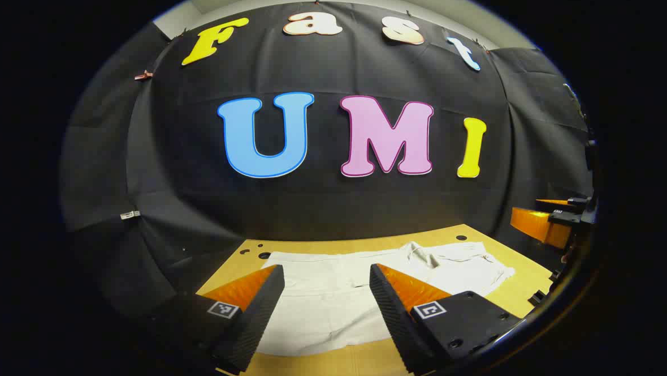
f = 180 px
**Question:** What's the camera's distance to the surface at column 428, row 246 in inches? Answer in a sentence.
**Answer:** The camera sees the surface at column 428, row 246 at a depth of 23.8 in.

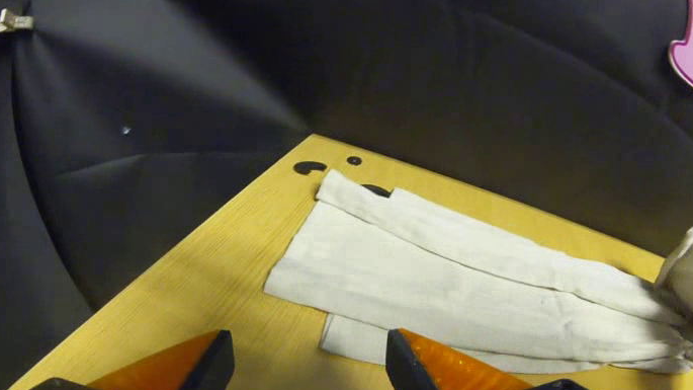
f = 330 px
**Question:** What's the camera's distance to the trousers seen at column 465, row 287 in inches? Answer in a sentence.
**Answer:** The camera sees the trousers seen at column 465, row 287 at a depth of 12.1 in.

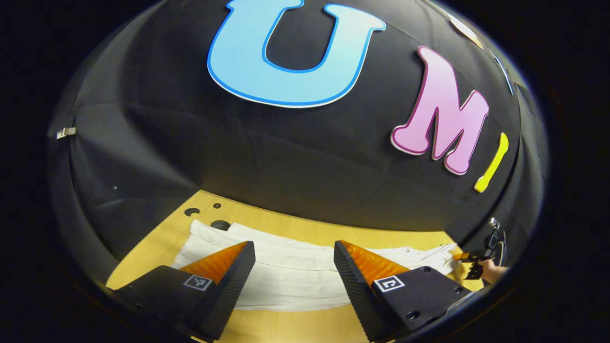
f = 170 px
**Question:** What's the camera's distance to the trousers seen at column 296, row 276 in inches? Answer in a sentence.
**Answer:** The camera sees the trousers seen at column 296, row 276 at a depth of 11.5 in.

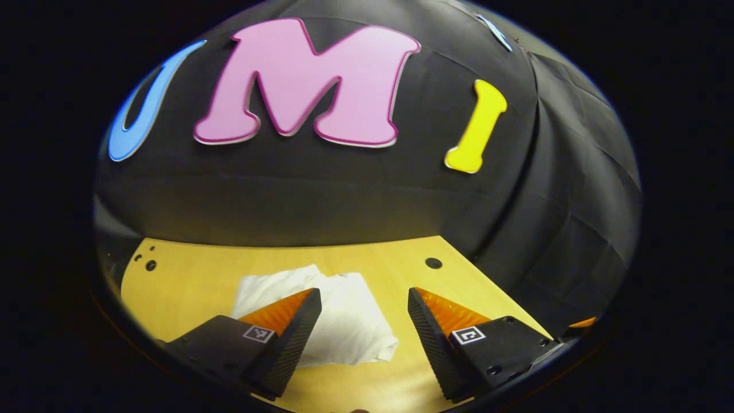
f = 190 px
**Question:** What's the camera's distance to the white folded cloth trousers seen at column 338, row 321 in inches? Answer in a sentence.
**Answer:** The camera sees the white folded cloth trousers seen at column 338, row 321 at a depth of 10.9 in.

